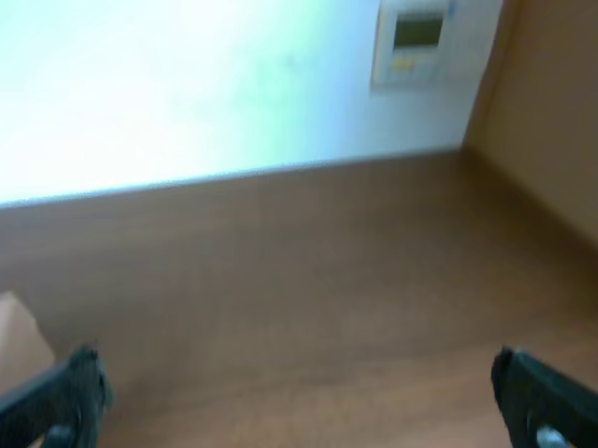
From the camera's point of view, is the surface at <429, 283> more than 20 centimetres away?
yes
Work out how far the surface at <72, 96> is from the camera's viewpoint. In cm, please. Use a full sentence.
Looking through the camera, the surface at <72, 96> is about 57.0 centimetres away.
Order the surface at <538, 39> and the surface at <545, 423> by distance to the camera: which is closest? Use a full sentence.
Measured from the camera, the closer of the surface at <538, 39> and the surface at <545, 423> is the surface at <545, 423>.
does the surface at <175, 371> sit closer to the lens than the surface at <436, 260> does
yes
